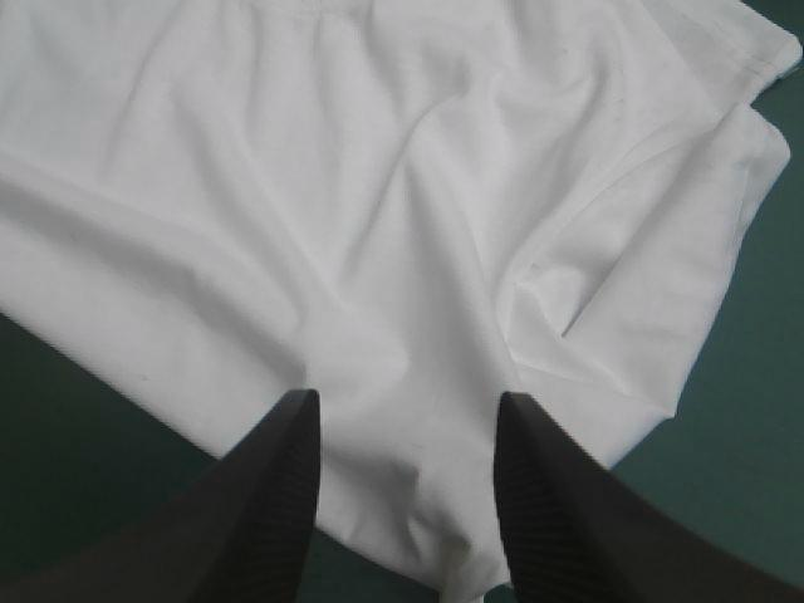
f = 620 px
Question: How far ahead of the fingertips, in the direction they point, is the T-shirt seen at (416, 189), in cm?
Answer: about 18.1 centimeters

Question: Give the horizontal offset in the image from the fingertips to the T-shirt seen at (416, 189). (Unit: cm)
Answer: right: 0.5 centimeters

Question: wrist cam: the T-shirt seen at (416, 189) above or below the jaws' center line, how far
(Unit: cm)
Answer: up: 0.8 centimeters

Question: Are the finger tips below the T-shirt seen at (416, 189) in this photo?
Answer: yes

